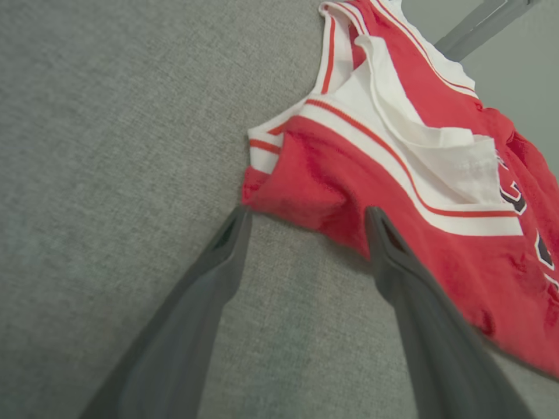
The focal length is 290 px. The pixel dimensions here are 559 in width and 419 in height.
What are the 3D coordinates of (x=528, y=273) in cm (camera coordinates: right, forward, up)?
(15.2, 16.2, -4.0)

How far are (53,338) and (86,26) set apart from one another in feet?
0.35

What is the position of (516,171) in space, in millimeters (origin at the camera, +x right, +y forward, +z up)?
(234, 261, 37)

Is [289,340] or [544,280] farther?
[544,280]

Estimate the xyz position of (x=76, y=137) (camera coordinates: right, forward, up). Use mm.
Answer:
(-66, 93, 23)

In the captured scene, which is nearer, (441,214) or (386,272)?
(386,272)

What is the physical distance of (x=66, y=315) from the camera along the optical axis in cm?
8.2

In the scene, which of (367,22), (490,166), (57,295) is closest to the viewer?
(57,295)

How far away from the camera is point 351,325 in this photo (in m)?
0.12

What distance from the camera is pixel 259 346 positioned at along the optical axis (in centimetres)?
10.4

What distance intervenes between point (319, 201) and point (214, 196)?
4.1 cm

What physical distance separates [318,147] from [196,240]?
0.193 ft

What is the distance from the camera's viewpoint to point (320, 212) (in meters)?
0.12

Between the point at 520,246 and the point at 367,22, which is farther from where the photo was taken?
the point at 367,22

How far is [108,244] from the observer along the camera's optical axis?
9.0 centimetres

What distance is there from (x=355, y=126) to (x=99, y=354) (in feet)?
0.39

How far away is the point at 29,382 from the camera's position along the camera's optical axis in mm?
75

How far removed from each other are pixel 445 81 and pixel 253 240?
259 millimetres

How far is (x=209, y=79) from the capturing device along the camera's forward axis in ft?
0.41

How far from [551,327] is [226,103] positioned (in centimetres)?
25.7

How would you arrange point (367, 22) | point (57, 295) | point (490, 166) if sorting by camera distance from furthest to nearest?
point (367, 22)
point (490, 166)
point (57, 295)

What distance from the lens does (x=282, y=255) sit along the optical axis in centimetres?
11.6

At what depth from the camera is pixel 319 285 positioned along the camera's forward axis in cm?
12.0
